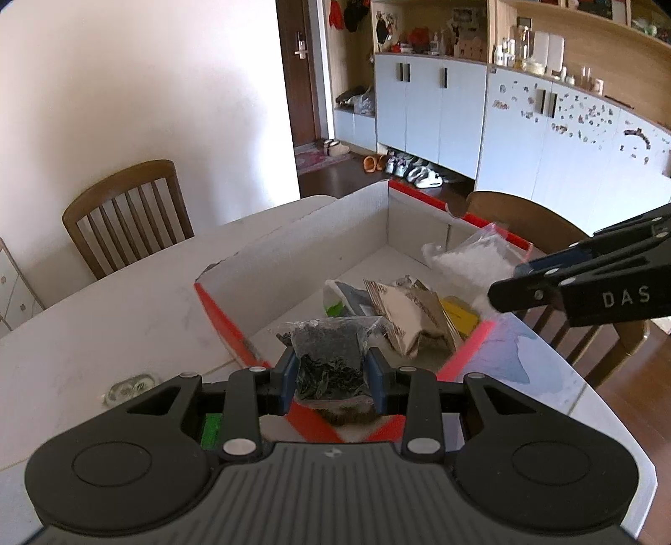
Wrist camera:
**Question:** Given pixel column 314, row 94 and pixel column 558, row 238, return the one closer to the camera.
a) pixel column 558, row 238
b) pixel column 314, row 94
**Answer:** a) pixel column 558, row 238

**Question:** Pixel column 118, row 272 or pixel column 166, row 338, which one's closer?
a) pixel column 118, row 272
b) pixel column 166, row 338
**Answer:** b) pixel column 166, row 338

**Question:** Range to pixel column 132, row 283?
a) 69.7 cm
b) 45.1 cm
**Answer:** b) 45.1 cm

